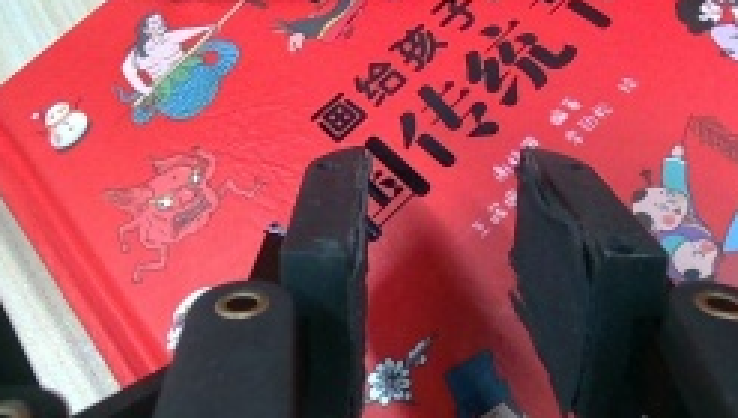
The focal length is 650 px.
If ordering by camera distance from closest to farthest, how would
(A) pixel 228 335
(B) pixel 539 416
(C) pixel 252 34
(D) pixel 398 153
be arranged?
(A) pixel 228 335
(B) pixel 539 416
(D) pixel 398 153
(C) pixel 252 34

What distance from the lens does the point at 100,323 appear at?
0.127 metres

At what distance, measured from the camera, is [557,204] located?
0.078 meters

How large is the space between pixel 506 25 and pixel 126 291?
0.092 metres

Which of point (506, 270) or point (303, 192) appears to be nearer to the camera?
point (303, 192)

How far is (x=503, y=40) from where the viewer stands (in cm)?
12.8

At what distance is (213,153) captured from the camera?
134mm

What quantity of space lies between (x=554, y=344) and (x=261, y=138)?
7.6 cm

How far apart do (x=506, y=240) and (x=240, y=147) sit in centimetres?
5.7

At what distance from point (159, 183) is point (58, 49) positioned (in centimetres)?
5.2

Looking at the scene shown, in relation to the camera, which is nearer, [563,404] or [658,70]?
[563,404]

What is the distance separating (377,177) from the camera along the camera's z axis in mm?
123

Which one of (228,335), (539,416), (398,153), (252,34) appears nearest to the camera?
(228,335)

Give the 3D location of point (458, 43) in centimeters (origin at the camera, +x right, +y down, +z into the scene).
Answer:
(1.8, -3.4, 13.0)

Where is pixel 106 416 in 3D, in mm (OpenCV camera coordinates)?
(-26, 20, 65)

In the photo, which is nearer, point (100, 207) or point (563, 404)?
point (563, 404)

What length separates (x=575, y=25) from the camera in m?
0.126

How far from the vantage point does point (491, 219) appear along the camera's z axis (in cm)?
11.5

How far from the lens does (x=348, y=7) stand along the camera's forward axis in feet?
0.461

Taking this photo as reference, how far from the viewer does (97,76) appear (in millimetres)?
151

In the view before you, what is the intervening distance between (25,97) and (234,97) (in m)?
0.055

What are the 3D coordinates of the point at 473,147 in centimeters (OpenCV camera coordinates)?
(2.0, -1.2, 12.1)

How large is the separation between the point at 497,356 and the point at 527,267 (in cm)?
2.2
